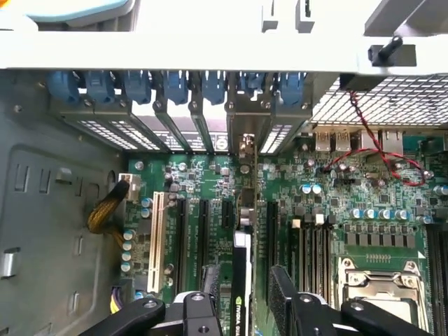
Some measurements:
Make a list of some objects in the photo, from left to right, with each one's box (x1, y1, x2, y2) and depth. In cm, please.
1. metal computer case: [0, 71, 122, 335], 17.4 cm
2. blue plastic clip: [47, 71, 80, 104], 14.4 cm
3. blue plastic clip: [85, 71, 115, 104], 14.3 cm
4. black and yellow cable: [87, 180, 130, 247], 19.1 cm
5. black and yellow cable: [110, 295, 120, 314], 21.2 cm
6. blue plastic clip: [122, 71, 152, 105], 14.2 cm
7. green motherboard: [122, 137, 448, 336], 24.9 cm
8. metal expansion slot cover: [147, 192, 167, 293], 23.6 cm
9. blue plastic clip: [163, 71, 188, 105], 14.1 cm
10. blue plastic clip: [202, 71, 225, 105], 14.0 cm
11. blue plastic clip: [247, 73, 265, 90], 14.6 cm
12. blue plastic clip: [279, 72, 304, 106], 14.0 cm
13. silver cpu socket: [335, 258, 430, 332], 23.4 cm

